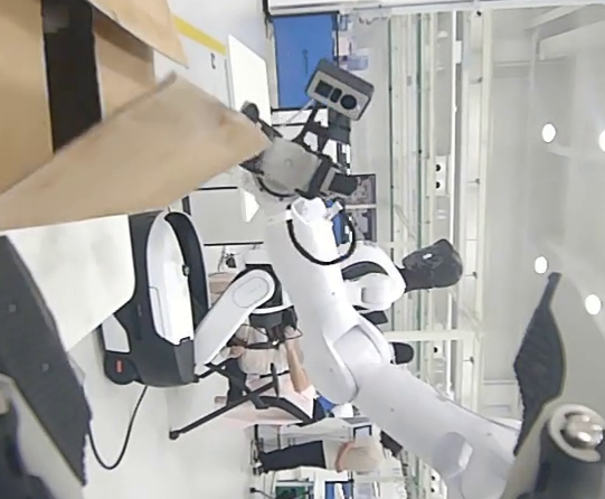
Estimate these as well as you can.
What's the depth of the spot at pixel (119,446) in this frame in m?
2.38 metres
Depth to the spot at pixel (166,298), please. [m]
2.12 metres
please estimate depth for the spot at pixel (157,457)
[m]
2.84 metres
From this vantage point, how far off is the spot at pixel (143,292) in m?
2.02 metres
